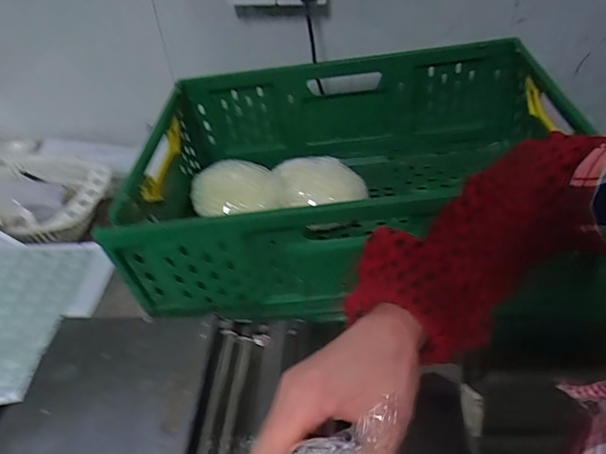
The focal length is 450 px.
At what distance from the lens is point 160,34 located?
2.820ft

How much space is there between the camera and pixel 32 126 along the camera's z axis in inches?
42.06

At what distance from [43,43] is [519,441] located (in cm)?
129.3

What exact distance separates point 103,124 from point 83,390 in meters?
0.791

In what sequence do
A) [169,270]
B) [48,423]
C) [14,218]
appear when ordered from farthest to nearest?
[14,218] → [169,270] → [48,423]

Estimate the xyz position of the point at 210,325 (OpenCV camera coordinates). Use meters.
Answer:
(-0.095, 0.101, 0.466)

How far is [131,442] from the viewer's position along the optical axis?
0.395 metres

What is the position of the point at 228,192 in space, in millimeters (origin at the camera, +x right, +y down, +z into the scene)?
(-121, -55, 741)

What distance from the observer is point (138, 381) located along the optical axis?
43.7 cm

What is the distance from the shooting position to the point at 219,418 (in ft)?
1.350

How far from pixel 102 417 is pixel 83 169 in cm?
56.1

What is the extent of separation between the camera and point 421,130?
85.2cm

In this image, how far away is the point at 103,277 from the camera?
2.019ft

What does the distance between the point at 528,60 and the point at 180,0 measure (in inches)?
23.74

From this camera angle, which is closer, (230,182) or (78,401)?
(78,401)

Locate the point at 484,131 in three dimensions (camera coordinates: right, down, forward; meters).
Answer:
(0.347, -0.183, 0.846)

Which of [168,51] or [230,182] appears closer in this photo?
[230,182]

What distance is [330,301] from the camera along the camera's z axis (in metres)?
0.602

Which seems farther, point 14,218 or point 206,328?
point 14,218

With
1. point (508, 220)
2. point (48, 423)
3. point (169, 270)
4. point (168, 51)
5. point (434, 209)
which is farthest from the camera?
point (168, 51)

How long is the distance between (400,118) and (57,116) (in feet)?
2.552

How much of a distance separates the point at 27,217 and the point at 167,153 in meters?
0.248

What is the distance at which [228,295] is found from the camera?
1.954ft
